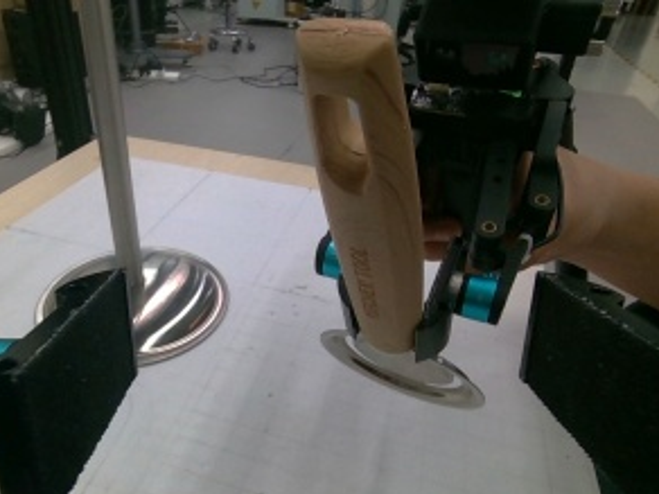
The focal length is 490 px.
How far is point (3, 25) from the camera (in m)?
2.716
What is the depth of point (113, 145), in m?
0.310
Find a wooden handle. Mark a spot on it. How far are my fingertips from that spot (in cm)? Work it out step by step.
Where the fingertips would meet: at (322, 303), depth ≈ 11.4 cm
Wooden handle: at (350, 73), depth ≈ 8.6 cm
Ahead = object depth − fingertip depth = 8.6 − 11.4 = -2.8 cm
Right of the fingertips ≈ 0.3 cm
Down from the fingertips ≈ -4.2 cm
Straight-line distance = √(ahead² + right² + down²) = √((-2.8)² + 0.3² + (-4.2)²) = 5.1 cm
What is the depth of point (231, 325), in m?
0.377
